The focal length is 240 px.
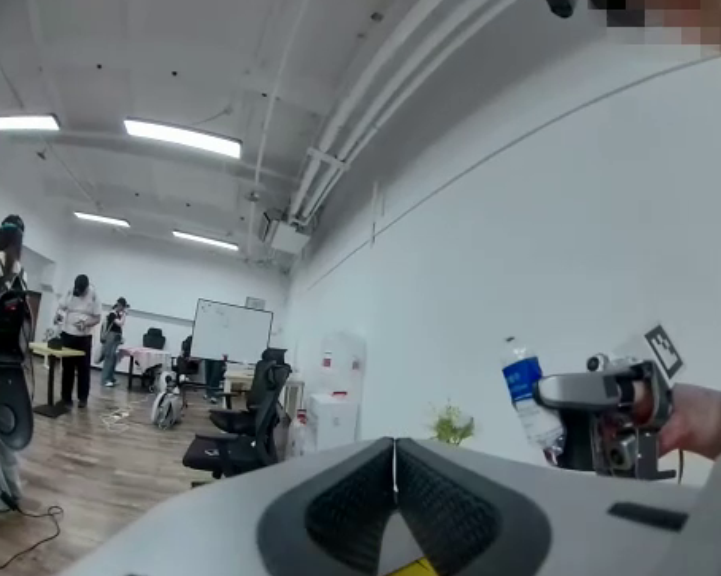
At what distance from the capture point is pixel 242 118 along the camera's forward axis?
2.479 metres

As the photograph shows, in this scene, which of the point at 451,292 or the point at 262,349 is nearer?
the point at 451,292

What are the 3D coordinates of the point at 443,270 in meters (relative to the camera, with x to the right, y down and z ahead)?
(0.422, -0.096, 1.184)

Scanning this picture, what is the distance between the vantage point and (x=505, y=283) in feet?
2.760

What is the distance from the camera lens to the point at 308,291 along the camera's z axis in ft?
11.885

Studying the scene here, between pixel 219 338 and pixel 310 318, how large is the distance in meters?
1.565

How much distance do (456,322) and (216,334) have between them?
12.016 feet

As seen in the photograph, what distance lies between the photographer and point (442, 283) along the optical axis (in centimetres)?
117.4

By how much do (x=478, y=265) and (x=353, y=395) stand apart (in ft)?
4.020

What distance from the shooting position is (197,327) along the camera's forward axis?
10.976 ft

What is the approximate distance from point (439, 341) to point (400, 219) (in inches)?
37.82

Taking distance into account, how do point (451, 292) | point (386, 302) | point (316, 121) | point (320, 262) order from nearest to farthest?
point (451, 292) < point (386, 302) < point (316, 121) < point (320, 262)

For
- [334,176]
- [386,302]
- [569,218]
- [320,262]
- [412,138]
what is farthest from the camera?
[320,262]

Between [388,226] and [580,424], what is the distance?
179.6 centimetres

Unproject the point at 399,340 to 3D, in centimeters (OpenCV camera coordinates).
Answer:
(23.0, 31.1, 138.6)

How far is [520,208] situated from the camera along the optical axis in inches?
33.37

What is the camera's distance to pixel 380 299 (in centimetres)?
169.9

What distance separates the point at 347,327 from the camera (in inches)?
83.06

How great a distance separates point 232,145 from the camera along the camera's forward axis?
1.978 metres

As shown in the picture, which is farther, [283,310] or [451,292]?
[283,310]

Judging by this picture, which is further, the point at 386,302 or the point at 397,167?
the point at 397,167

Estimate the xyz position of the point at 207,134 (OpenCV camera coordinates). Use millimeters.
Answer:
(-1382, -1412, 1859)

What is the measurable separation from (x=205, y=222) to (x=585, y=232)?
5708mm
